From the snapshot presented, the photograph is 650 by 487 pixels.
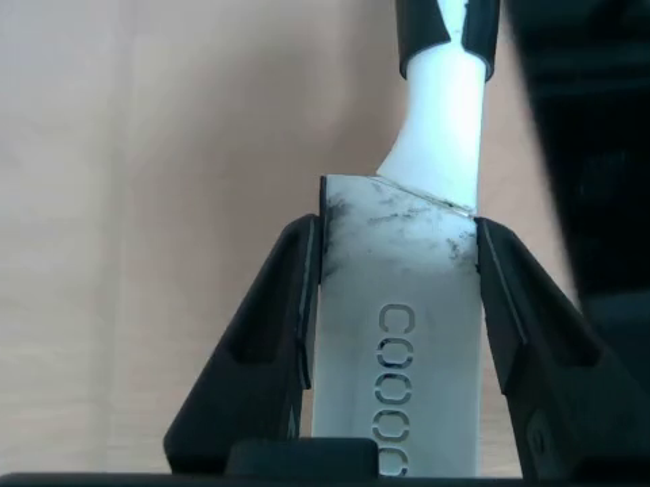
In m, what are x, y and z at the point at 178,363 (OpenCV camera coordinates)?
(-0.061, 0.050, 0.191)

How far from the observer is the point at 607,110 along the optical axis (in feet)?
0.67

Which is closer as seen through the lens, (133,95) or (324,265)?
(324,265)

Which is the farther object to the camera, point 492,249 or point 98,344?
point 98,344

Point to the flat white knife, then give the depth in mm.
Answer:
(400, 337), 113 mm

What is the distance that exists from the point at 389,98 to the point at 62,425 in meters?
0.21

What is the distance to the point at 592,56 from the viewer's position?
0.21 meters

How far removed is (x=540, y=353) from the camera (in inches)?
3.02

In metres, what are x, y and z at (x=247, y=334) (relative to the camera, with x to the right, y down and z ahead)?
(-0.015, 0.018, 0.087)

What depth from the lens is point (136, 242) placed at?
21.2 cm

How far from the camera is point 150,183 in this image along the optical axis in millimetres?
222

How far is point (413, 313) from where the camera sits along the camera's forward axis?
0.11 m

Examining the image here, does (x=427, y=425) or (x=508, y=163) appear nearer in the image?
(x=427, y=425)

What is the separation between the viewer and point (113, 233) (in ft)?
0.70

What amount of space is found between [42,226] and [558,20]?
27.9 cm

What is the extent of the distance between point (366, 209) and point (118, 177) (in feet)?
0.50

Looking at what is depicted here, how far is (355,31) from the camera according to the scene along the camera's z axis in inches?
9.40

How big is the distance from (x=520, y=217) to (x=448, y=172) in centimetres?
8.7
